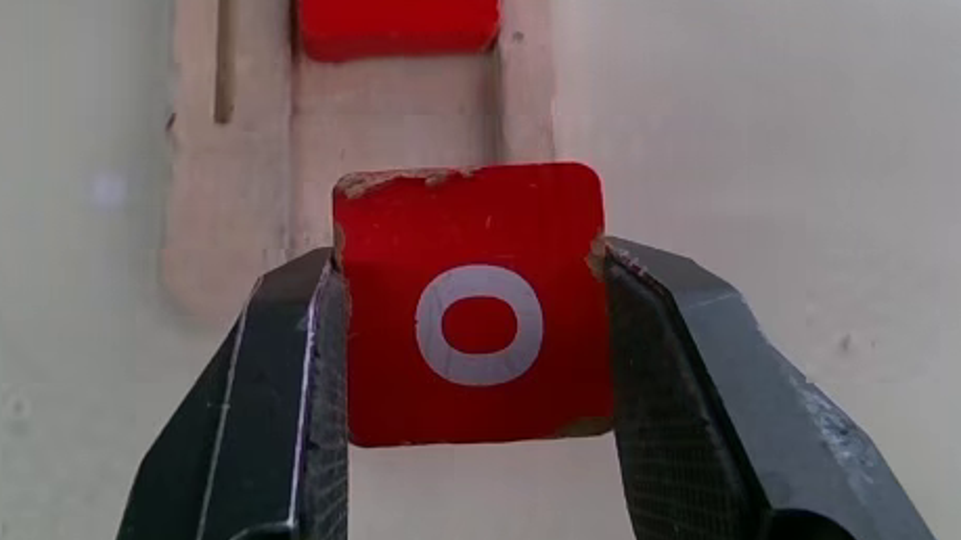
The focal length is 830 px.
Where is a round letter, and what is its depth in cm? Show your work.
Location: (472, 279)
Edge pixels: (417, 325), (543, 325)
Apparent size = 543 - 417 = 126 px
Actual size ≈ 1.4 cm
Distance from the camera = focal length * actual size / apparent size = 830 * 1.4 / 126 = 9.2 cm
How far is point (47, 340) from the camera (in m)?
0.12
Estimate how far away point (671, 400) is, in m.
0.07
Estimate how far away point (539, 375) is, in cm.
9.0
